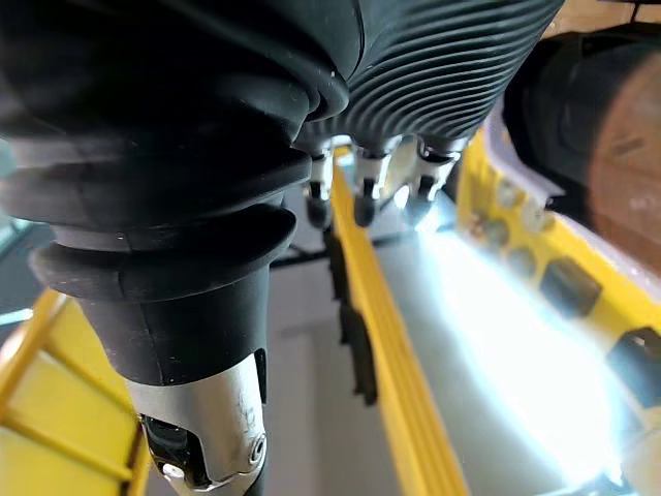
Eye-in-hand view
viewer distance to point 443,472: 39.1 cm
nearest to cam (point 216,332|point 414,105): point 216,332
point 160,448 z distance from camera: 8.1 cm
